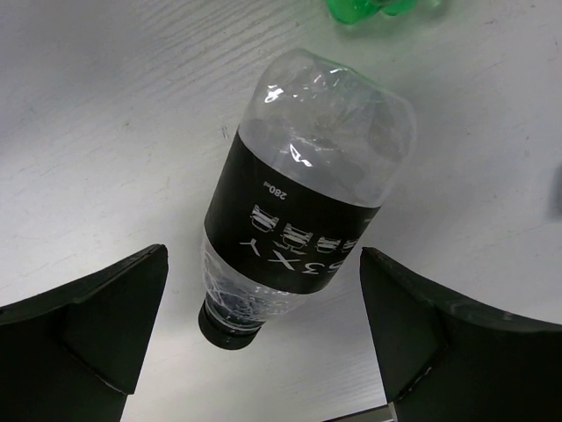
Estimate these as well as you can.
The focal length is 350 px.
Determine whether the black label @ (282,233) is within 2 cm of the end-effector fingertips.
Nope.
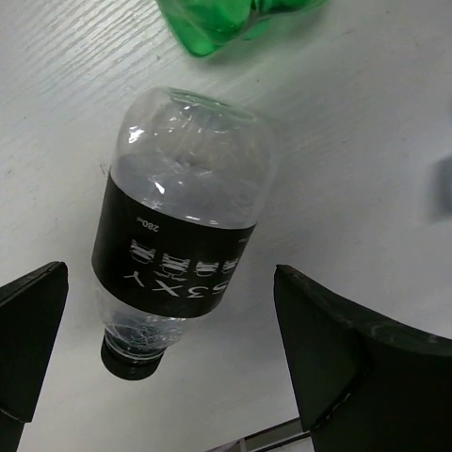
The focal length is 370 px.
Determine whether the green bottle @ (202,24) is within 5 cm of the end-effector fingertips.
Nope.
